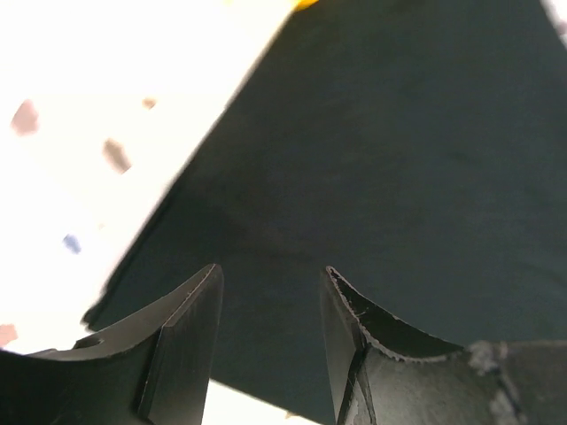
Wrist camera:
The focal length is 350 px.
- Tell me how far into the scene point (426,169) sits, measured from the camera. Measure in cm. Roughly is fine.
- 26cm from the camera.
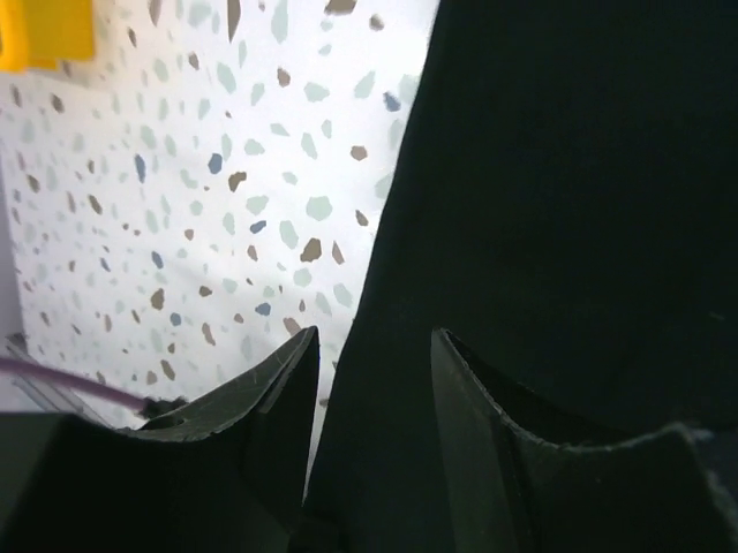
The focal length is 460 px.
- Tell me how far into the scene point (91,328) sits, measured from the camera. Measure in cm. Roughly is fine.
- 47cm from the camera.
